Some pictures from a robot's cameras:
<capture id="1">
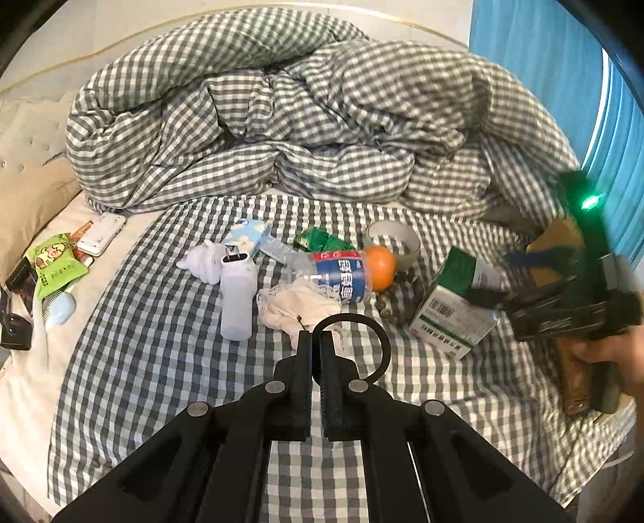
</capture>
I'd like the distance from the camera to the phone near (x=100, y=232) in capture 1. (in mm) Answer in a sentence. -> The z-distance from the camera to the phone near (x=100, y=232) in capture 1 is 322 mm.
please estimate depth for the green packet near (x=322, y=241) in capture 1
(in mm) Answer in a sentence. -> By my estimate, the green packet near (x=322, y=241) in capture 1 is 341 mm from the camera.
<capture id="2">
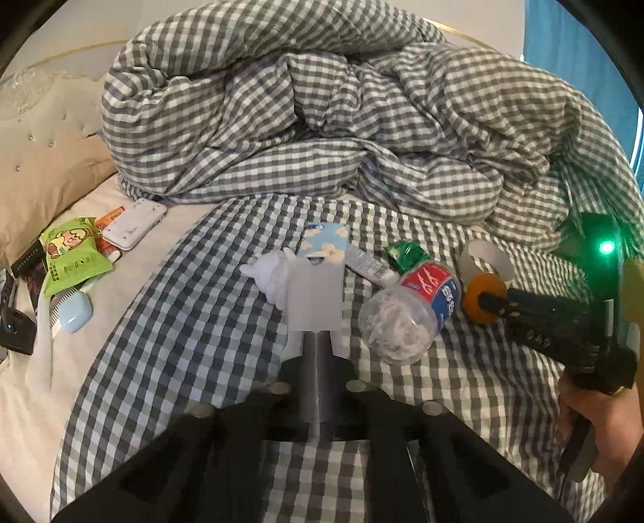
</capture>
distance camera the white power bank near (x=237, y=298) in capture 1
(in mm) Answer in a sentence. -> The distance between the lens and the white power bank near (x=237, y=298) in capture 1 is 255 mm.
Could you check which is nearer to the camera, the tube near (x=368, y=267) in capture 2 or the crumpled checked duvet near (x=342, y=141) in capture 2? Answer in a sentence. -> Comparing the tube near (x=368, y=267) in capture 2 and the crumpled checked duvet near (x=342, y=141) in capture 2, the smaller distance from the camera belongs to the tube.
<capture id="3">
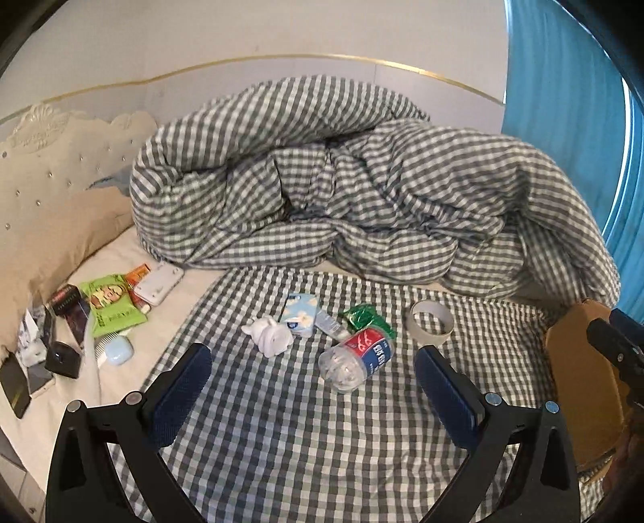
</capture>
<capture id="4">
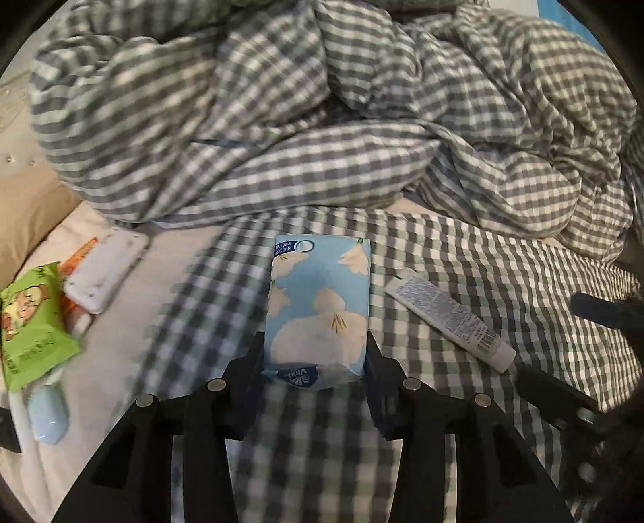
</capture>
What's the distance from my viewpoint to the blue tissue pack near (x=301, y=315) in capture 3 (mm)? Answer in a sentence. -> The camera sees the blue tissue pack near (x=301, y=315) in capture 3 at a depth of 379 mm.
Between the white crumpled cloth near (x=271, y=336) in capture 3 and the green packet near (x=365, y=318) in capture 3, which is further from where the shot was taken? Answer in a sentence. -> Looking at the green packet near (x=365, y=318) in capture 3 and the white crumpled cloth near (x=271, y=336) in capture 3, the one further back is the green packet.
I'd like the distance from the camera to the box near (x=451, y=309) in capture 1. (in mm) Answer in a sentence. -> Relative to the camera, the box near (x=451, y=309) in capture 1 sits at a depth of 213 mm.
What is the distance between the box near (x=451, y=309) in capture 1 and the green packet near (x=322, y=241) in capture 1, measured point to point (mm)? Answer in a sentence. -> The direct distance between the box near (x=451, y=309) in capture 1 and the green packet near (x=322, y=241) in capture 1 works out to 194 mm.
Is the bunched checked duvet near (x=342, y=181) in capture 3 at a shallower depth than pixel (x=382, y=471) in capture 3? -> No
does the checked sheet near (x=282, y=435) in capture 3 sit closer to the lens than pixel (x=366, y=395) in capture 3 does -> Yes
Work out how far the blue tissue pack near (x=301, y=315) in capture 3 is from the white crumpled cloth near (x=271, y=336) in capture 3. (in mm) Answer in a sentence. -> From the blue tissue pack near (x=301, y=315) in capture 3 to the white crumpled cloth near (x=271, y=336) in capture 3 it is 70 mm.
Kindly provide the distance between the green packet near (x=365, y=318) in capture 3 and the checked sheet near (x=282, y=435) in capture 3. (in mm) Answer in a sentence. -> The segment joining the green packet near (x=365, y=318) in capture 3 and the checked sheet near (x=282, y=435) in capture 3 has a length of 215 mm.
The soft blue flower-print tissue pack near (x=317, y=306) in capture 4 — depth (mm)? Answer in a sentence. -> Relative to the camera, the soft blue flower-print tissue pack near (x=317, y=306) in capture 4 sits at a depth of 102 mm.
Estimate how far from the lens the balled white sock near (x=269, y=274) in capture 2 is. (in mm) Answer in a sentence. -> Looking through the camera, the balled white sock near (x=269, y=274) in capture 2 is about 226 mm away.
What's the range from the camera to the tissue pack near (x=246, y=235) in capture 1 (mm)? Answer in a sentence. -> In camera coordinates, the tissue pack near (x=246, y=235) in capture 1 has a depth of 328 mm.
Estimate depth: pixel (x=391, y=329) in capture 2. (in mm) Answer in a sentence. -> The distance between the lens and pixel (x=391, y=329) in capture 2 is 178 mm.
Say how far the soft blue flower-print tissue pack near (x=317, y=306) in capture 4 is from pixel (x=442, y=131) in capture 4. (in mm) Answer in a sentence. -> In the real scene, the soft blue flower-print tissue pack near (x=317, y=306) in capture 4 and pixel (x=442, y=131) in capture 4 are separated by 214 mm, point to point.
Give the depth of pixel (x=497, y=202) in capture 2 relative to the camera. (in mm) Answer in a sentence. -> From the lens, pixel (x=497, y=202) in capture 2 is about 332 mm away.
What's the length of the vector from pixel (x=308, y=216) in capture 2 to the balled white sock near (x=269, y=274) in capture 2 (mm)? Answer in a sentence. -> The estimated distance from the balled white sock near (x=269, y=274) in capture 2 to pixel (x=308, y=216) in capture 2 is 132 mm.
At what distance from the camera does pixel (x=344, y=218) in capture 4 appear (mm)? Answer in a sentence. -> From the lens, pixel (x=344, y=218) in capture 4 is about 216 mm away.
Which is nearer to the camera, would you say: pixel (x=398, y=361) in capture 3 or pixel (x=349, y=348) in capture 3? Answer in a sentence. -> In the depth comparison of pixel (x=398, y=361) in capture 3 and pixel (x=349, y=348) in capture 3, the closer one is pixel (x=349, y=348) in capture 3.
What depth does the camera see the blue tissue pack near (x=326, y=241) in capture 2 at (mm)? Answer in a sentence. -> The depth of the blue tissue pack near (x=326, y=241) in capture 2 is 271 mm.
